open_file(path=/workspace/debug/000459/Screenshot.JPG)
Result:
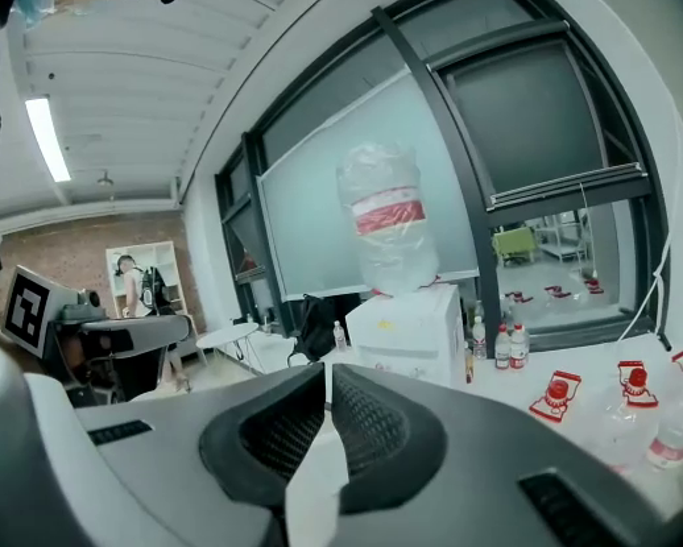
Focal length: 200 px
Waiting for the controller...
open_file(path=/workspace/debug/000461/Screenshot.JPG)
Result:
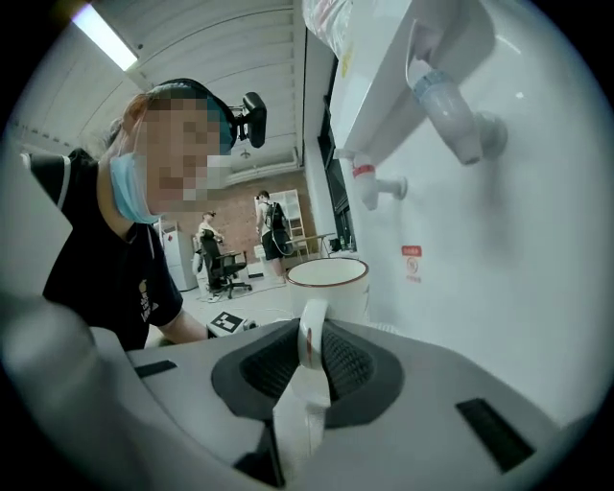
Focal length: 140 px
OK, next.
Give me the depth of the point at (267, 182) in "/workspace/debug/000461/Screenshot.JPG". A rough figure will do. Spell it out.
Three hundred seventy-four centimetres

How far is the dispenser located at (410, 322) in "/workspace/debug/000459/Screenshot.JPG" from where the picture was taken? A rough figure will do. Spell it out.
Fifty-three centimetres

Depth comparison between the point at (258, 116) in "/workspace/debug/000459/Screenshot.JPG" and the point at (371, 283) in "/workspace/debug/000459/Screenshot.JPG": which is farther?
The point at (258, 116) in "/workspace/debug/000459/Screenshot.JPG"

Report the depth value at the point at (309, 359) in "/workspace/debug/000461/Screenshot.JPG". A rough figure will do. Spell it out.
Nine centimetres

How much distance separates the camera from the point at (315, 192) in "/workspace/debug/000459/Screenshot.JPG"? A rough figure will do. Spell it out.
One hundred fifty-one centimetres

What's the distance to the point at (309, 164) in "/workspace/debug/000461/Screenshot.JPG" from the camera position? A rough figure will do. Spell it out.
Two hundred seventy-six centimetres

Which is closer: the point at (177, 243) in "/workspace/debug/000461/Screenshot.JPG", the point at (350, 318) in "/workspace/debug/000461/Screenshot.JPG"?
The point at (350, 318) in "/workspace/debug/000461/Screenshot.JPG"

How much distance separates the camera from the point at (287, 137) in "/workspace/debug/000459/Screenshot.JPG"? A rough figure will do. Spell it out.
One hundred sixty-six centimetres

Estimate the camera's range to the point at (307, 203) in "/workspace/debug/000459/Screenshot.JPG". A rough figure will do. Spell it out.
One hundred fifty-eight centimetres

